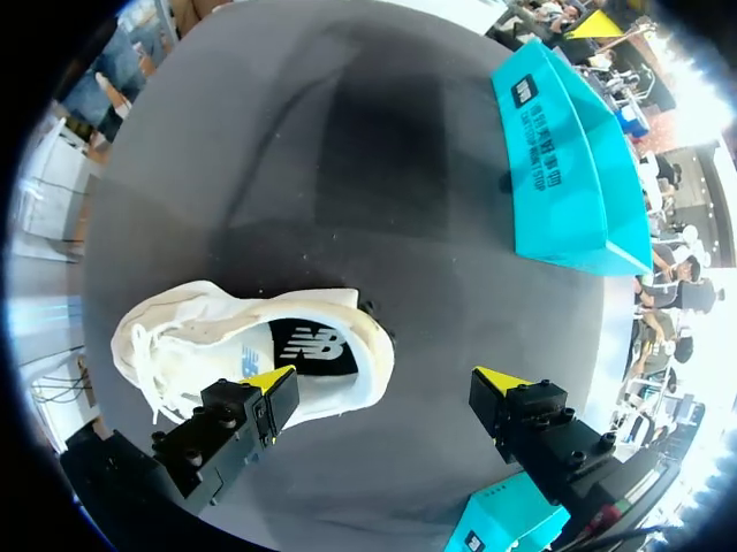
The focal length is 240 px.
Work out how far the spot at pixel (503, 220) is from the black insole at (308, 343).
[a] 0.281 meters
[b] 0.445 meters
[a] 0.281 meters
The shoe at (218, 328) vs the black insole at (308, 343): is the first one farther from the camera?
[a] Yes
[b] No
[b] No
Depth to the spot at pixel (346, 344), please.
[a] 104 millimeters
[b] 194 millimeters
[b] 194 millimeters
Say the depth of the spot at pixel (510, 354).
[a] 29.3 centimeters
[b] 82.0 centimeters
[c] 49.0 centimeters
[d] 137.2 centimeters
[a] 29.3 centimeters
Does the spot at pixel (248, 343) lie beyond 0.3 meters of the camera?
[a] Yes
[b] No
[b] No
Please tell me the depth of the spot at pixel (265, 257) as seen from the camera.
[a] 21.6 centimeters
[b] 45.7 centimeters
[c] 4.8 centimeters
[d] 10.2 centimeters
[a] 21.6 centimeters
